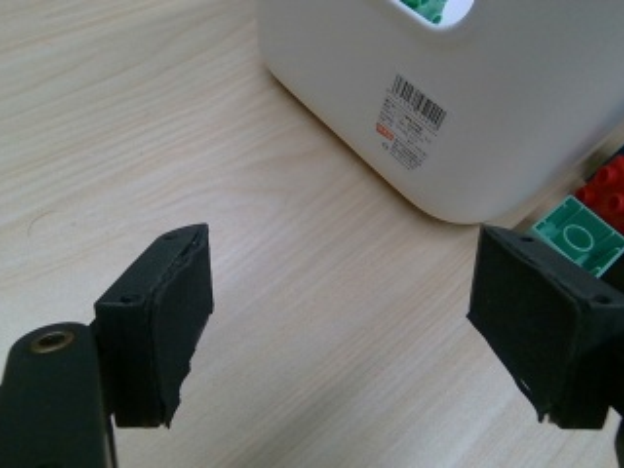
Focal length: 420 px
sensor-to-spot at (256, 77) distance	243 mm.
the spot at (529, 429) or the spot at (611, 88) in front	The spot at (611, 88).
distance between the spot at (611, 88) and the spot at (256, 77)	173 mm.
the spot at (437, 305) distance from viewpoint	180 mm.
